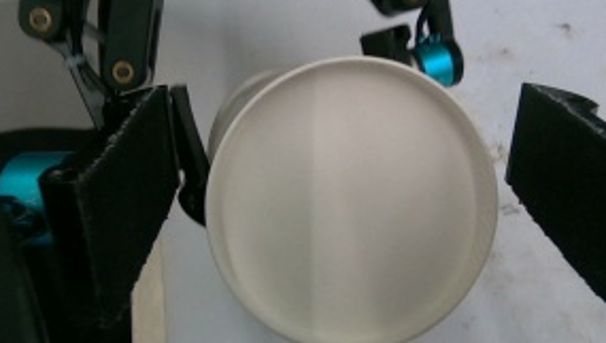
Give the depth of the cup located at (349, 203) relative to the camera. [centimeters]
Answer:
9 centimetres
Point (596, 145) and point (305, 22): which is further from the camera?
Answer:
point (305, 22)
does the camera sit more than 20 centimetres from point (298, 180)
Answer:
no
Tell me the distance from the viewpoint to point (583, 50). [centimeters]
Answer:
28 centimetres
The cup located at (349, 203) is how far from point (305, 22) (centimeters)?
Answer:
23 centimetres
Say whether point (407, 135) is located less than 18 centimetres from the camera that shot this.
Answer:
yes
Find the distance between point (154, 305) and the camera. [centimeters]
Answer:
20 centimetres
